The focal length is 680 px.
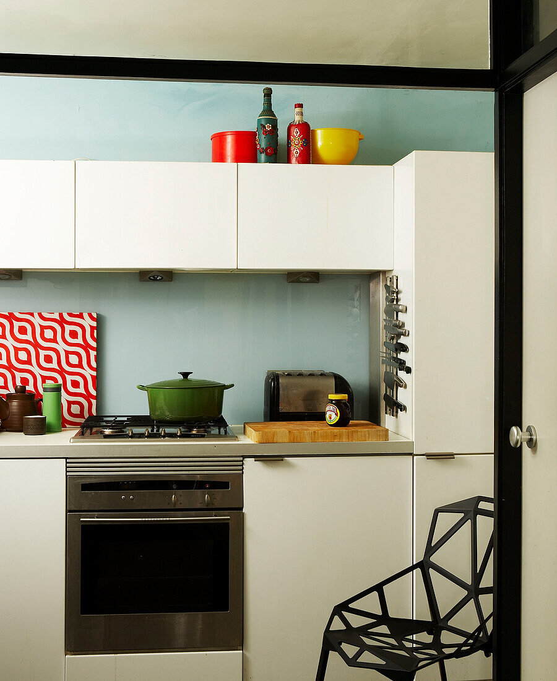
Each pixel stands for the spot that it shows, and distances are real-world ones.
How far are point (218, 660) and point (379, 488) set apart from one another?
831mm

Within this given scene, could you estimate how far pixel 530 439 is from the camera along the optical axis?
1660mm

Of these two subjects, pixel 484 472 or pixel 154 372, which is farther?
pixel 154 372

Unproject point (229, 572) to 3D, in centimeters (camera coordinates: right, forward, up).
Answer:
(-18, 242, -82)

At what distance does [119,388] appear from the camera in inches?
116

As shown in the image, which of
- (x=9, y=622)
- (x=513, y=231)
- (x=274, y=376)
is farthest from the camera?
(x=274, y=376)

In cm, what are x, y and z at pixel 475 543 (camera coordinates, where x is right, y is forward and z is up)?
(56, 193, -58)

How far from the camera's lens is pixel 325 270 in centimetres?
271

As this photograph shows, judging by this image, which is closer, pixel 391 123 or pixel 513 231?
pixel 513 231

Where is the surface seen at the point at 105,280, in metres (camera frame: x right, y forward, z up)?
(-0.75, 2.94, 0.26)

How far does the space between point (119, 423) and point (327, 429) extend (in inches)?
32.3

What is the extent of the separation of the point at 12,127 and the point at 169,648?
7.15 ft

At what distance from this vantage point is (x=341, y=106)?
9.99ft

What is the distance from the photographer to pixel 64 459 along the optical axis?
2.38 meters

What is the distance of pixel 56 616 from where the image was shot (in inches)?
93.4

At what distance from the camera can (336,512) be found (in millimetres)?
2467

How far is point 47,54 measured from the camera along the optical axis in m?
1.64

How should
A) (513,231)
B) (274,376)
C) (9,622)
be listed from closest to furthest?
(513,231) → (9,622) → (274,376)

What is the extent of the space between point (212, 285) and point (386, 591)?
1435 mm

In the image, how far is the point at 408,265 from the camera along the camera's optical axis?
2539mm

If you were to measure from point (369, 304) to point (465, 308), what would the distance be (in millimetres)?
610

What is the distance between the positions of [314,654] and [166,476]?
84 centimetres
